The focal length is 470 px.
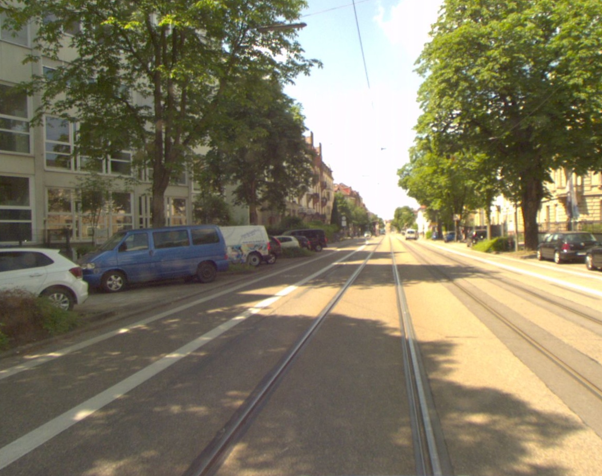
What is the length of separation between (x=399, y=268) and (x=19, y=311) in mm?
15647

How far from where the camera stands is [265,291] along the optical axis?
1369 centimetres

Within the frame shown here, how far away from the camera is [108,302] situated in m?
12.8

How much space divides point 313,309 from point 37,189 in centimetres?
1559

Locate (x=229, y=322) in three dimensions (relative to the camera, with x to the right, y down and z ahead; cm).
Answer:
(-137, 162, 906)

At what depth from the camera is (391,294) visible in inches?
487

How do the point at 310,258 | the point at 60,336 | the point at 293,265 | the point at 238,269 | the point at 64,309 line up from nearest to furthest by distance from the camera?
the point at 60,336, the point at 64,309, the point at 238,269, the point at 293,265, the point at 310,258

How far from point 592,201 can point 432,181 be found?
53.8ft

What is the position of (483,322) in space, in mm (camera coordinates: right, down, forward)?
(3252, 1519, 8406)

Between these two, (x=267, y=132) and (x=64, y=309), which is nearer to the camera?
(x=64, y=309)

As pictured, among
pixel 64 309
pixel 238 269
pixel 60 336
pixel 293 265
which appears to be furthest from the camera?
pixel 293 265

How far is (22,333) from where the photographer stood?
7.32 meters

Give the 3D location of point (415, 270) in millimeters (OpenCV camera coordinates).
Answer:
(4759, 1344, 19583)

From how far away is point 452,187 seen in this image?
53595 millimetres

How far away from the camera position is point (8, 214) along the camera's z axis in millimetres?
19364

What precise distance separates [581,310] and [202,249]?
10741mm

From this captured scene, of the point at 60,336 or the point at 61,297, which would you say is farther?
the point at 61,297

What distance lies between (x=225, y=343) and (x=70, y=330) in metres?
2.82

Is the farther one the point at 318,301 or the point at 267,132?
the point at 267,132

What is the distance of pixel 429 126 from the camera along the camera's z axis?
3067cm

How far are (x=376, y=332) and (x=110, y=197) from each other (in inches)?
907

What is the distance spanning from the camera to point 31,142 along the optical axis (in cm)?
2009

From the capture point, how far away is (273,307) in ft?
35.0
